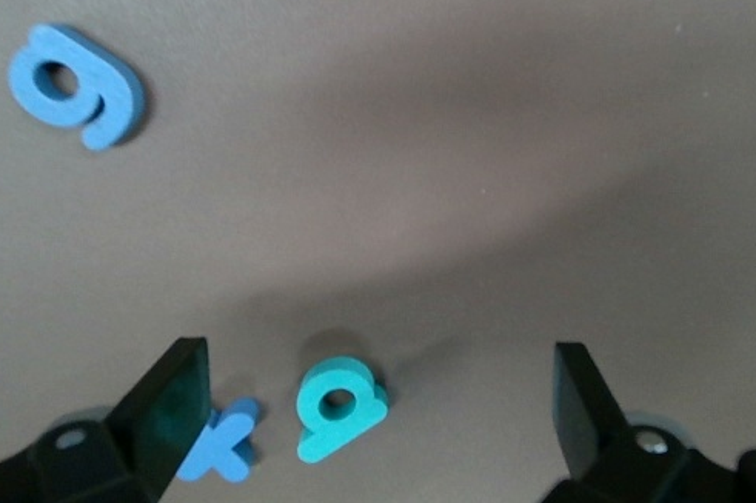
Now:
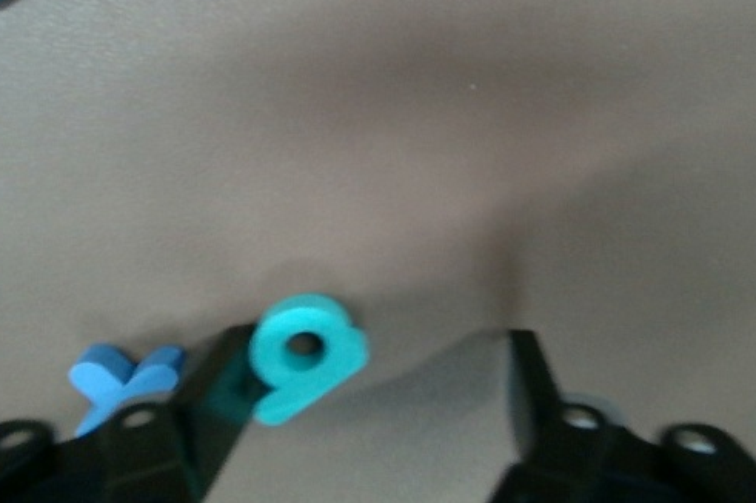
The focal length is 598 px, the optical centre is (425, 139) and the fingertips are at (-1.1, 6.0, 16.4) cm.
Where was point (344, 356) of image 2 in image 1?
[368, 408]
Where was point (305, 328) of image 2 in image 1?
[338, 386]
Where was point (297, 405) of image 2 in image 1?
[332, 446]
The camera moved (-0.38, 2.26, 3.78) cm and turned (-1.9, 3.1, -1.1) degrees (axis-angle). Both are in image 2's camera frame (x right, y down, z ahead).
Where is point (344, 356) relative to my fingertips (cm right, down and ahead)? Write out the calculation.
In image 1: (368, 408)
Lens distortion: small
Corrected for the turn = (368, 408) rotated by (1.9, -3.1, 1.1) degrees = (331, 385)
Parallax in y = 385 - 356 = 29 px
Pixels from centre = 385 - 139 = 246 px
Depth = (focal length * move down - pixels from centre * move ahead) / parallax = (598 * 2.26 - 246 * 3.78) / 29 = (1351.48 - 929.88) / 29 = 421.6 / 29 = 14.5 cm
Right of the camera = (x - centre x) * depth / focal length = (344 - 425) * 14.5 / 598 = -2.0 cm
Down from the camera = (y - centre y) * depth / focal length = (356 - 139) * 14.5 / 598 = 5.3 cm
Offset = (right, down, depth) - fingertips = (-2.0, 5.3, 14.5) - (-1.1, 6.0, 16.4) = (-0.9, -0.7, -1.9) cm
Is that point where the fingertips would close? yes
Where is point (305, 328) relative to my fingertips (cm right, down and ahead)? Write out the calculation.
In image 1: (338, 386)
Lens distortion: small
Corrected for the turn = (338, 386) rotated by (1.9, -3.1, 1.1) degrees = (301, 363)
Parallax in y = 363 - 328 = 35 px
Pixels from centre = 363 - 139 = 224 px
Depth = (focal length * move down - pixels from centre * move ahead) / parallax = (598 * 2.26 - 224 * 3.78) / 35 = (1351.48 - 846.72) / 35 = 504.76 / 35 = 14.4 cm
Right of the camera = (x - centre x) * depth / focal length = (305 - 425) * 14.4 / 598 = -2.9 cm
Down from the camera = (y - centre y) * depth / focal length = (328 - 139) * 14.4 / 598 = 4.6 cm
Offset = (right, down, depth) - fingertips = (-2.9, 4.6, 14.4) - (-1.1, 6.0, 16.4) = (-1.8, -1.4, -2.0) cm
Is that point where the fingertips would close? maybe
